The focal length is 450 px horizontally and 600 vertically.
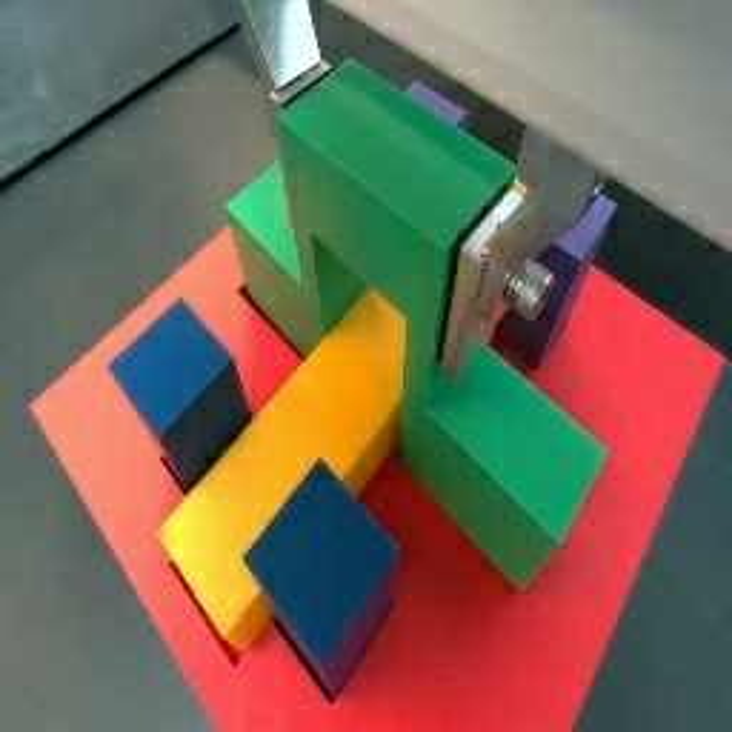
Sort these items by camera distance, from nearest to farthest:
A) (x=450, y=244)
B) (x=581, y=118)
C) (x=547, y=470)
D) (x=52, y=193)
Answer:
(x=581, y=118) → (x=450, y=244) → (x=547, y=470) → (x=52, y=193)

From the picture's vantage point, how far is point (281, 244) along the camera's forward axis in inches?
7.17

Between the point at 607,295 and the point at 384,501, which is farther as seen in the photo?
the point at 607,295

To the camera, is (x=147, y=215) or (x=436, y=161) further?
(x=147, y=215)

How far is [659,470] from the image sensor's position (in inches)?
7.22

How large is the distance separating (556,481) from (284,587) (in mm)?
84

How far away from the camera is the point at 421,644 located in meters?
0.16

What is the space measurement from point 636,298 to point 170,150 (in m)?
0.34

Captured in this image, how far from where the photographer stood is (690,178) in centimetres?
6.2

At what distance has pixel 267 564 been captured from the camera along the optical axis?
12.0 cm

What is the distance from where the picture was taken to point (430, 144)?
0.12 meters

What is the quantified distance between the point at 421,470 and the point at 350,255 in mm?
73

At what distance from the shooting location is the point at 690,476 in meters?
0.24

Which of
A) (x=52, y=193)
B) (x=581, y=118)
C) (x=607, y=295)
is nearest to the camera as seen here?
(x=581, y=118)

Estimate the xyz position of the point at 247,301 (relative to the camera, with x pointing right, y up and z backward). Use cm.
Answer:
(-5.8, 2.5, -23.5)

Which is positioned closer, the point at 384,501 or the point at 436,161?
the point at 436,161

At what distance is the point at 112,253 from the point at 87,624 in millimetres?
191

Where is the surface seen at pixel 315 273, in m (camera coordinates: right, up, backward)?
(-0.015, 0.025, -0.160)

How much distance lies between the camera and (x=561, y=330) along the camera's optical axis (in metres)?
0.21

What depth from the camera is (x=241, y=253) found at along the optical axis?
0.676 ft

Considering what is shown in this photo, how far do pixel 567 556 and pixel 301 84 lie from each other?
0.16 m

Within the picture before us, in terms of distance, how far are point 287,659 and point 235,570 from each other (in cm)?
3.5

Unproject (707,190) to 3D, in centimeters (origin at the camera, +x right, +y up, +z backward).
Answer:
(4.9, 1.8, -6.1)
